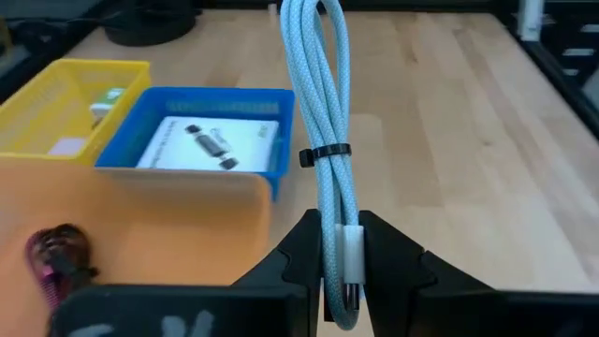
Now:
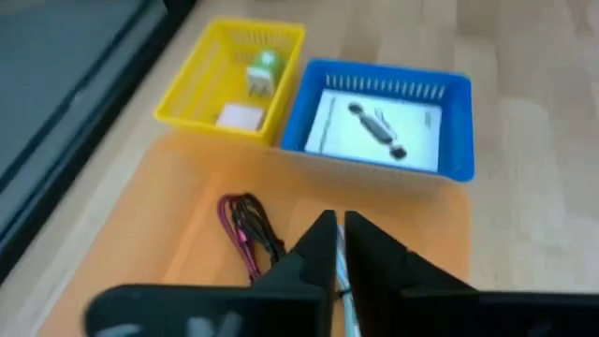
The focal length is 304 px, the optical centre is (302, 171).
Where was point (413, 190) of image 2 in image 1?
[232, 193]
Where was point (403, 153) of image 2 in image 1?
[234, 163]
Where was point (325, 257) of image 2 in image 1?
on the gripper
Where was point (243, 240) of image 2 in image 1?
[46, 274]
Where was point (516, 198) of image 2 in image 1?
hidden
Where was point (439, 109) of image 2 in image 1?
[275, 123]
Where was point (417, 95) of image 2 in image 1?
[253, 112]
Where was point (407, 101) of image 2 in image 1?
[247, 120]
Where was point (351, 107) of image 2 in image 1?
[189, 128]
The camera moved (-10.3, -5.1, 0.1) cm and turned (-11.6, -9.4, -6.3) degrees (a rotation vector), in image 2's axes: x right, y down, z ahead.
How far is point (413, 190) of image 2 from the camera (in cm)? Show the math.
Match in image 1: (232, 193)
Lens distortion: small
Corrected for the turn = (232, 193) rotated by (11.6, 9.4, 6.3) degrees = (284, 126)
Disparity in x = 284 − 413 = -129 px
Pixels from centre = 284 − 302 = -18 px
Depth = (focal length × move right − pixels from centre × move ahead) / disparity = (304 × (-10.3) − (-18) × 0.1) / (-129) = (-3131.2 − (-1.8)) / (-129) = -3129.4 / (-129) = 24.3 cm
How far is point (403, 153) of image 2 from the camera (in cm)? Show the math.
Match in image 1: (234, 163)
Lens distortion: small
Corrected for the turn = (234, 163) rotated by (11.6, 9.4, 6.3) degrees = (289, 96)
Disparity in x = 289 − 403 = -114 px
Pixels from centre = 289 − 302 = -13 px
Depth = (focal length × move right − pixels from centre × move ahead) / disparity = (304 × (-10.3) − (-13) × 0.1) / (-114) = (-3131.2 − (-1.3)) / (-114) = -3129.9 / (-114) = 27.5 cm
